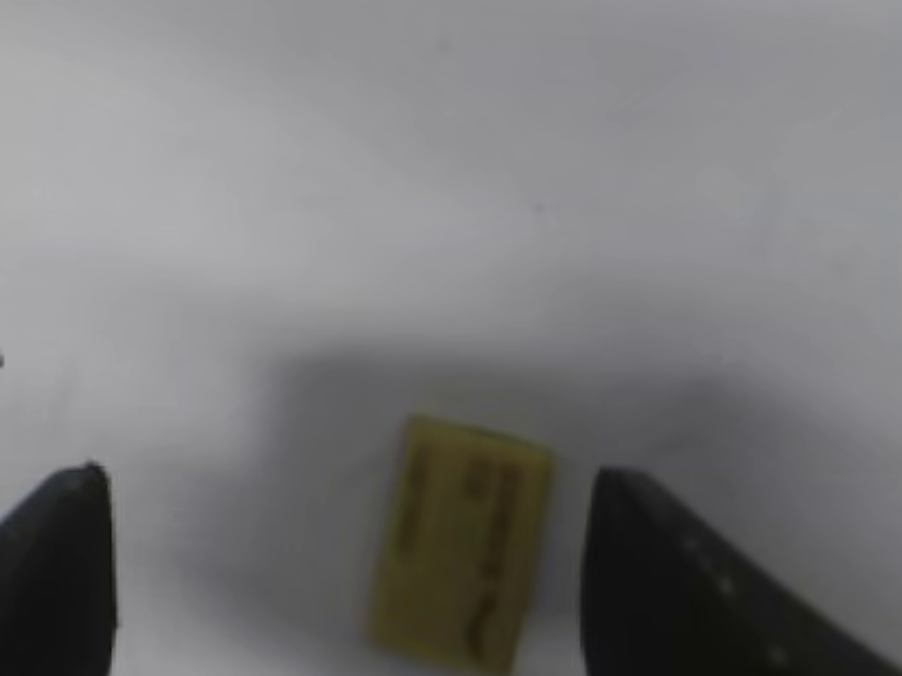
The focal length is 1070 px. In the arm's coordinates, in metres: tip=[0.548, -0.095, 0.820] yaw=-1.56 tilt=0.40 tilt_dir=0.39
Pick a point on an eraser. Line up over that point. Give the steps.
Eraser: pixel (463, 545)
Spot straight below the gripper: (379, 498)
Offset right in the picture ≈ 0.013 m
Offset up in the picture ≈ -0.006 m
Picture right, in the arm's axes = (cos(yaw), sin(yaw)) = (cos(-1.56), sin(-1.56)) = (0.011, -1.000)
Picture up, in the arm's axes = (-sin(yaw), cos(yaw)) = (1.000, 0.011)
Move = offset right * picture right + offset up * picture up = 0.013 * (0.011, -1.000) + (-0.006) * (1.000, 0.011) = (-0.006, -0.013) m
Goal = tip + move = (0.548, -0.095) + (-0.006, -0.013) = (0.542, -0.108) m
Distance to move = sqrt((-0.006)^2 + (-0.013)^2) = 0.014 m
Lined up before the move (within 0.02 m)? 0.014 < 0.02, so yes
